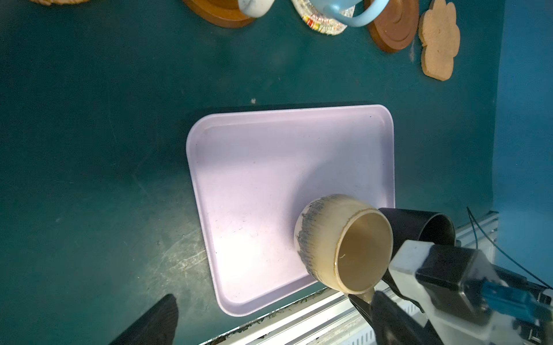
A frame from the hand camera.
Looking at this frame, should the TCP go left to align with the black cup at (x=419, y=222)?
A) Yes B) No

B

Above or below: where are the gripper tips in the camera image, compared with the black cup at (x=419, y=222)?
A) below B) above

A

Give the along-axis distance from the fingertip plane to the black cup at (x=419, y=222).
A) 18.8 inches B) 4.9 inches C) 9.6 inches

B

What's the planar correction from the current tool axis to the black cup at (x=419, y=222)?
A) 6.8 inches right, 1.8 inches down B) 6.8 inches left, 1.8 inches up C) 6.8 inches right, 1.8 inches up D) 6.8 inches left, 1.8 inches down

A

